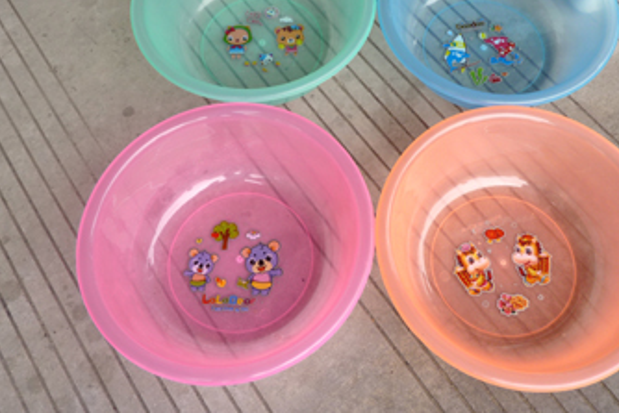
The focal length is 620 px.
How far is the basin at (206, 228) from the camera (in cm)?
72.8
